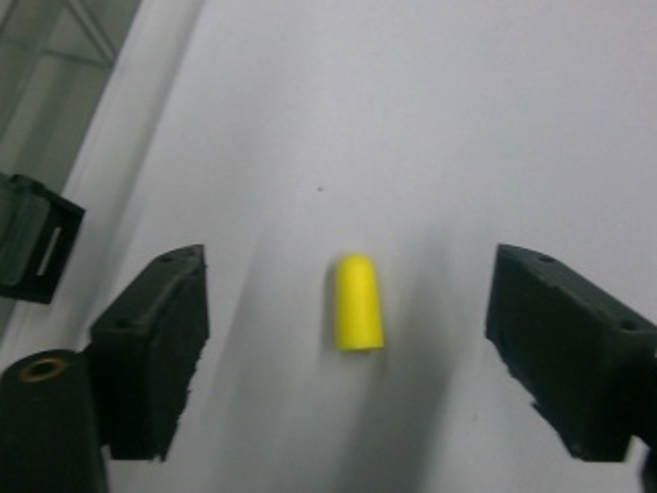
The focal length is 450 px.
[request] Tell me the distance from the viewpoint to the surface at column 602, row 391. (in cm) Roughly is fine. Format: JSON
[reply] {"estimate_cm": 7}
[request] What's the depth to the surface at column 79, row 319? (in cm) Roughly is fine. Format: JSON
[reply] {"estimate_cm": 12}
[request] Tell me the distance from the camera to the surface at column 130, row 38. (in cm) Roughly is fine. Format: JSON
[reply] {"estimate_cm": 14}
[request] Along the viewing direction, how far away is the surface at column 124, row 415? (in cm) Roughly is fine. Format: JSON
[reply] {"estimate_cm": 6}
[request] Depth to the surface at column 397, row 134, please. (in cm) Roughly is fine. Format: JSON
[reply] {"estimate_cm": 13}
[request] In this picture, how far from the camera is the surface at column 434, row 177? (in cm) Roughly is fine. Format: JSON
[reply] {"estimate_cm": 13}
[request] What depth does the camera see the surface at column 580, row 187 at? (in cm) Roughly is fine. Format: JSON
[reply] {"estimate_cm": 13}
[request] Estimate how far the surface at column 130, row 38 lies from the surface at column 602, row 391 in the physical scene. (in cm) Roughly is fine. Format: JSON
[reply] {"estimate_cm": 15}
